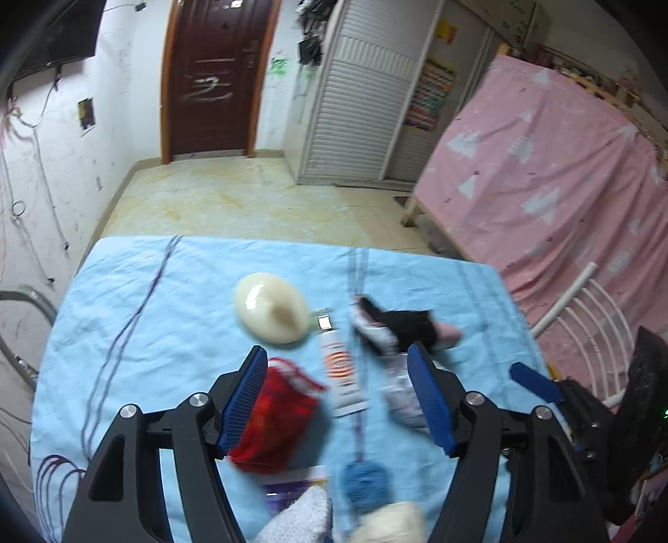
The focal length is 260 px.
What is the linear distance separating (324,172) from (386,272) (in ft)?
6.13

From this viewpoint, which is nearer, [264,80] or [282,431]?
[282,431]

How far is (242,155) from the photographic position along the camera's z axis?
6.949 ft

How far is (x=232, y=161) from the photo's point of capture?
2.00 metres

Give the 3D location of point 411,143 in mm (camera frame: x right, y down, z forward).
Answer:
(677, -1259, 1971)

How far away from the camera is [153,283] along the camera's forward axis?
20.4 cm

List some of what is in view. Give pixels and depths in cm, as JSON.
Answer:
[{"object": "light blue sheet", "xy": [167, 334], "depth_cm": 17.8}, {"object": "purple packet", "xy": [292, 489], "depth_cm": 12.2}, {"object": "crumpled dotted wrapper", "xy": [401, 392], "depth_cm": 17.4}, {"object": "blue yarn ball", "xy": [365, 480], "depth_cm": 12.0}]

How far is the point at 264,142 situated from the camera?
82.38 inches

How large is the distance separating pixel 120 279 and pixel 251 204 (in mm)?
1557

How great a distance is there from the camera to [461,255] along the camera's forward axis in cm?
147.0

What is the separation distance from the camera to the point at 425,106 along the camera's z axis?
67.09 inches

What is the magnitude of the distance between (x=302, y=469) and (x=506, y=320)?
0.31 metres

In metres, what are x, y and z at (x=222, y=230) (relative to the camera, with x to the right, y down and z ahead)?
(-0.665, -0.318, 1.380)

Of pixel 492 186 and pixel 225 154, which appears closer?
pixel 492 186

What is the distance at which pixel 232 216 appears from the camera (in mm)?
1486

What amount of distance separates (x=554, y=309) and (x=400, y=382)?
0.61 m

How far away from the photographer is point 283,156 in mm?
2182

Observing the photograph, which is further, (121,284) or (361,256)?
(361,256)
